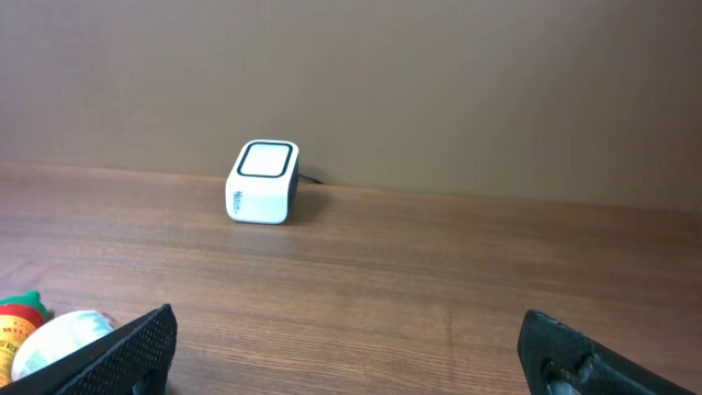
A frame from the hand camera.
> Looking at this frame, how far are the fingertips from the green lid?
Approximately 36.0cm.
